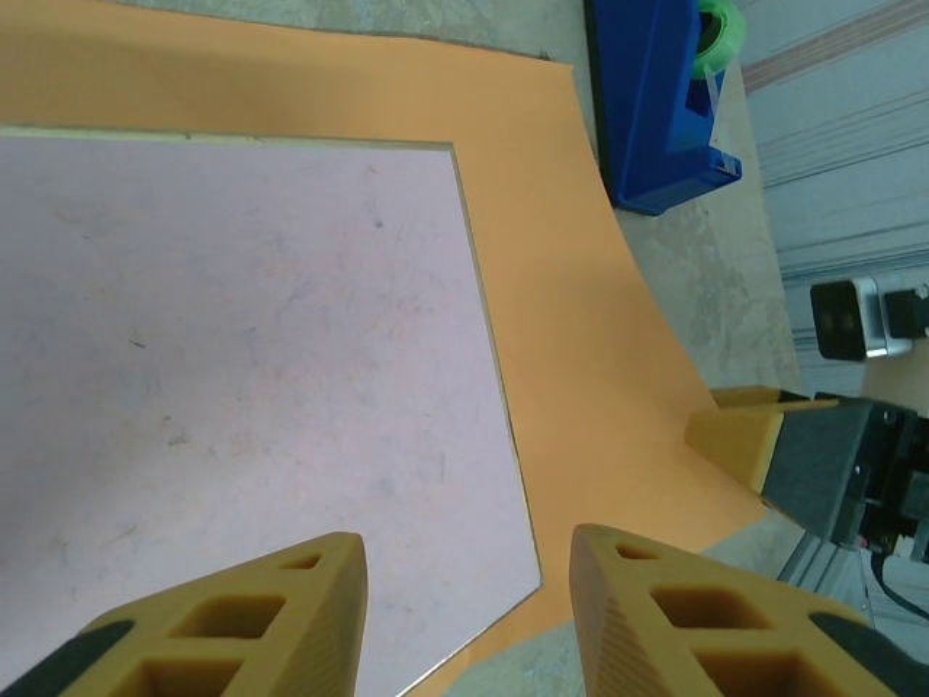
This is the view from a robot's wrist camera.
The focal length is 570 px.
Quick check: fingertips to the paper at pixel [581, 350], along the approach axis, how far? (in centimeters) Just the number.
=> 23
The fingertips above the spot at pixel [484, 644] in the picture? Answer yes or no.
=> yes
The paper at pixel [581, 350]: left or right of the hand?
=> right
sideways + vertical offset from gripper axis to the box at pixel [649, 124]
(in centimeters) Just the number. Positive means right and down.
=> [11, -4]
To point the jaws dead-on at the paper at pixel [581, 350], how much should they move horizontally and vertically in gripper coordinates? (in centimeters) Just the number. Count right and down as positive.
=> [7, 8]
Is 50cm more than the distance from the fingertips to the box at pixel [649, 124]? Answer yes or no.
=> yes
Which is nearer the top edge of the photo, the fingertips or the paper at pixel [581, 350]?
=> the paper at pixel [581, 350]
